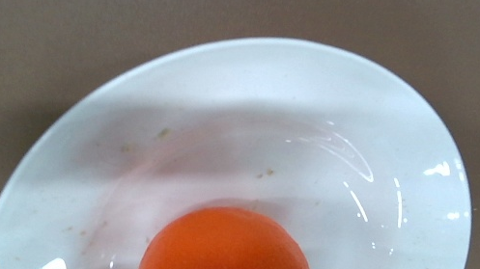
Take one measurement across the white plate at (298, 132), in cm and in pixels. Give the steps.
Actual size ~ 21.0 cm
Edge pixels: (0, 197), (468, 193)
Size in the image = sqrt((468 - 0)**2 + (197 - 193)**2) = 468 px
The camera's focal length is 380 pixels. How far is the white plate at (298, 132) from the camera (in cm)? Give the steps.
Distance from the camera = focal length * actual size / size in the image = 380 * 21.0 / 468 = 17.1 cm
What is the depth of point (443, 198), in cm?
18.8
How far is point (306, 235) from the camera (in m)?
0.199
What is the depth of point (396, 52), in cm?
18.9
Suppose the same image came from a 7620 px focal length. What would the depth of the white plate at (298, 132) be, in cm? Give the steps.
Distance from the camera = focal length * actual size / size in the image = 7620 * 21.0 / 468 = 341.9 cm
